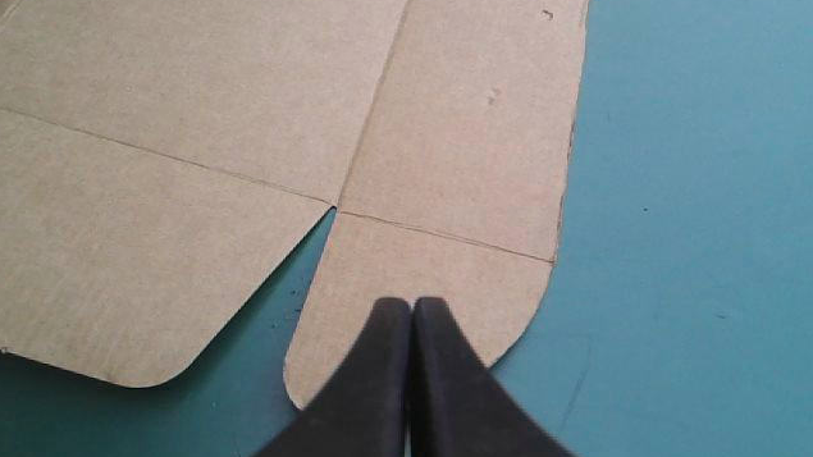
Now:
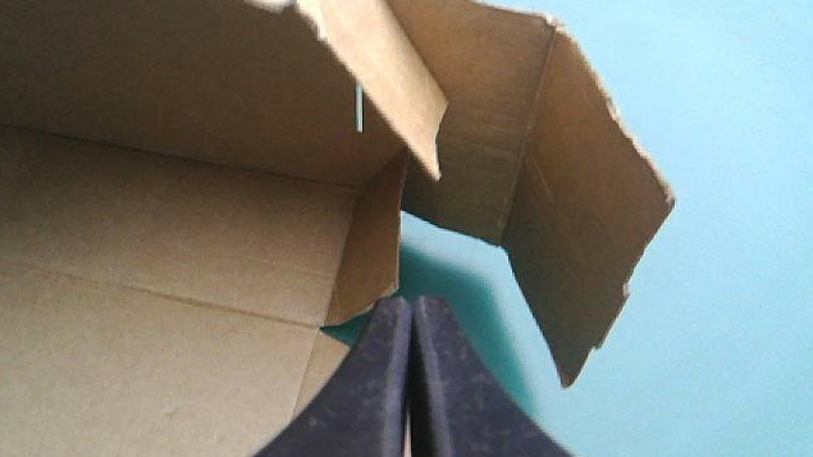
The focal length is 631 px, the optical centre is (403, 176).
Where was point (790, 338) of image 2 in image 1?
out of view
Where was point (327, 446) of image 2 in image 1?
on the gripper
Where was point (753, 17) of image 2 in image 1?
out of view
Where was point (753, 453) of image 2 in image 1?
out of view
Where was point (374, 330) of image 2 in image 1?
on the gripper
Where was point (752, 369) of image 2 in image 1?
out of view
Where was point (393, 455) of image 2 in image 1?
on the gripper
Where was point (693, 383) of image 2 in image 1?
out of view
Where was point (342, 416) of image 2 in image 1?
on the gripper
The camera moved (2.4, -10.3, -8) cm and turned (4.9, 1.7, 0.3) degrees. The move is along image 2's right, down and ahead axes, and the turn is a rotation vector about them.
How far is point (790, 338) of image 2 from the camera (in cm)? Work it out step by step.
Match in image 1: out of view, so can't triangulate
Depth by eye ≈ 39.0 cm
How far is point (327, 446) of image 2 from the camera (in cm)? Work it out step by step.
Match in image 1: it moves with the camera, so can't triangulate
Depth by eye ≈ 7.2 cm
